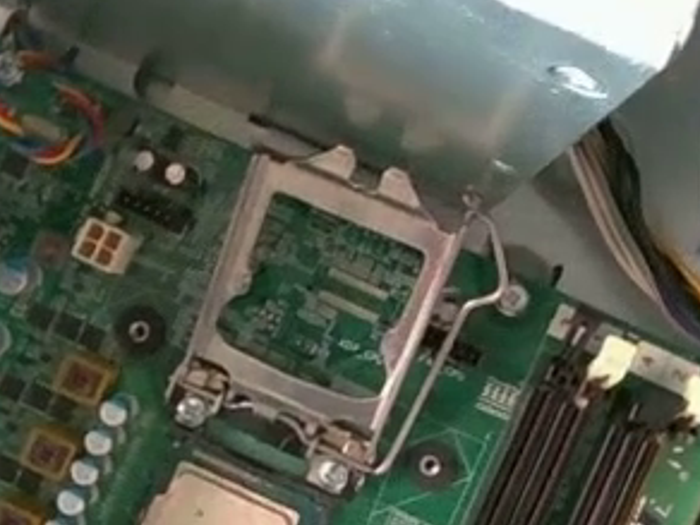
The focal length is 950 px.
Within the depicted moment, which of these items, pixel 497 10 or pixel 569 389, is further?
pixel 569 389

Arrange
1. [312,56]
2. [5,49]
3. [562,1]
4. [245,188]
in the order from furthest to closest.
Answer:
[5,49], [245,188], [312,56], [562,1]

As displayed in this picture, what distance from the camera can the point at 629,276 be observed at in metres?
0.229

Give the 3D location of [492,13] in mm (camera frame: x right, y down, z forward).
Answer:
(13, -23, 89)

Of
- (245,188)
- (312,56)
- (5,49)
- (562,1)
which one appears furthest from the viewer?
(5,49)

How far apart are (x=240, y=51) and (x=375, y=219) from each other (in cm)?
5.2

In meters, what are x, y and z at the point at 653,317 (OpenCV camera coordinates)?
(0.073, 0.013, 0.227)

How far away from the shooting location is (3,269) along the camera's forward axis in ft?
0.729

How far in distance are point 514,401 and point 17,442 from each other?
0.379 ft

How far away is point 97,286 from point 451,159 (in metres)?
0.098

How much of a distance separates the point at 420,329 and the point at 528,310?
0.110ft

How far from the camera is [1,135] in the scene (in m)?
0.225

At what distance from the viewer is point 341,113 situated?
0.575ft

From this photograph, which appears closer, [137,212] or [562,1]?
[562,1]

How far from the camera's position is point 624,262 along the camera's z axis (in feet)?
0.720

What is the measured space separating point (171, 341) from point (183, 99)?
60mm

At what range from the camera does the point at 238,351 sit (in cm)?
21.7

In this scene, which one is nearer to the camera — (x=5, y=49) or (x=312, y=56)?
(x=312, y=56)

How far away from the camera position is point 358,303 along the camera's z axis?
0.223 meters

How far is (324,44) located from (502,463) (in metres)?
0.119

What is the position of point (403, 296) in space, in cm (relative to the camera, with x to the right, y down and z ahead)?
(1.3, 0.8, 22.3)

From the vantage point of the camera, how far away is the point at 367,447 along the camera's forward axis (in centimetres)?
21.6

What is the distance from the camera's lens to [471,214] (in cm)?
19.5
